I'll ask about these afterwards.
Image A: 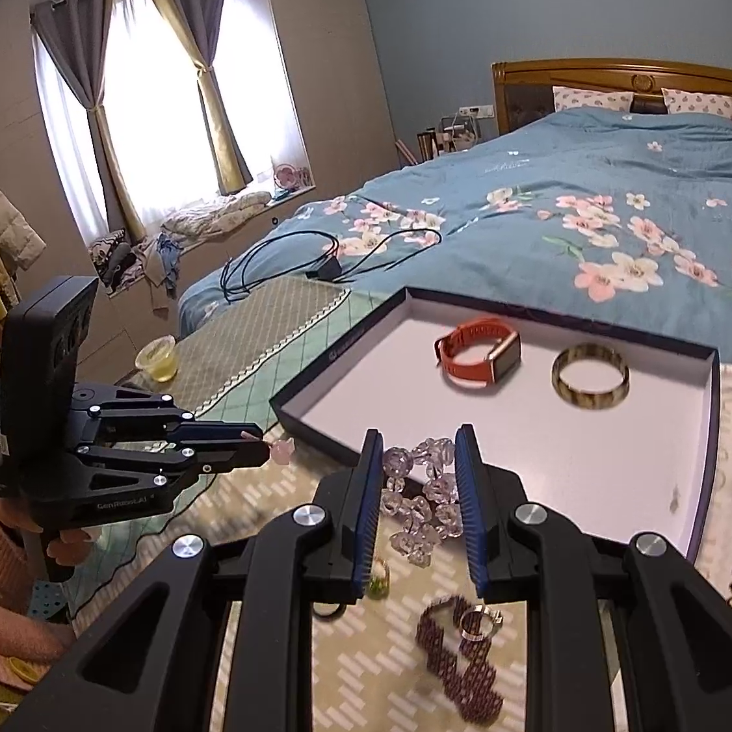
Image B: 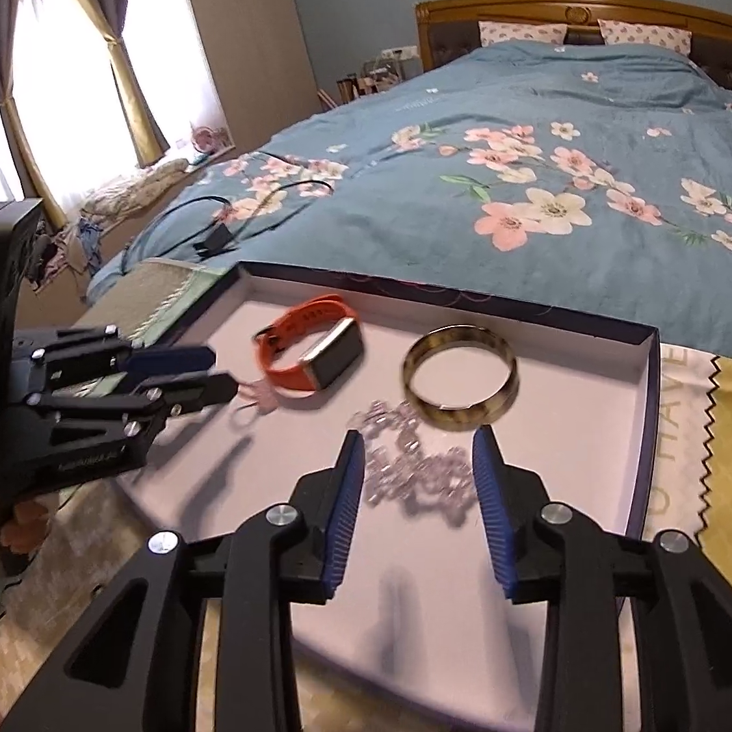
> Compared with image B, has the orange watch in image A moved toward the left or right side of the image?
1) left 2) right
2) right
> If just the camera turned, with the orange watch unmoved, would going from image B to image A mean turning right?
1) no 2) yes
1) no
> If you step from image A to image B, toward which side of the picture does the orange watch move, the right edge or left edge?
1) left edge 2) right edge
1) left edge
